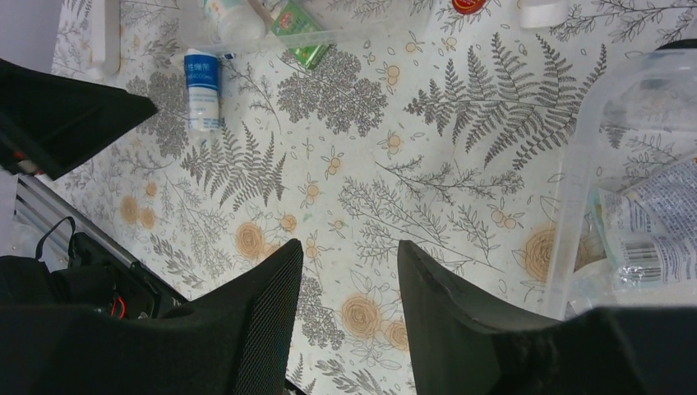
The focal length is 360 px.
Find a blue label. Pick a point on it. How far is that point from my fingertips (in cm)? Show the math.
Where the fingertips would meet: pixel (350, 245), depth ≈ 14.9 cm
Blue label: pixel (199, 63), depth ≈ 36.5 cm
Ahead = object depth − fingertip depth = 36.5 − 14.9 = 21.6 cm
Right of the fingertips ≈ -15.7 cm
Down from the fingertips ≈ -16.1 cm
Distance = √(ahead² + right² + down²) = √(21.6² + (-15.7)² + (-16.1)²) = 31.2 cm
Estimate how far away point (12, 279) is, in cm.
38.0
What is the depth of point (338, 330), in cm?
34.3
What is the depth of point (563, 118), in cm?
25.3
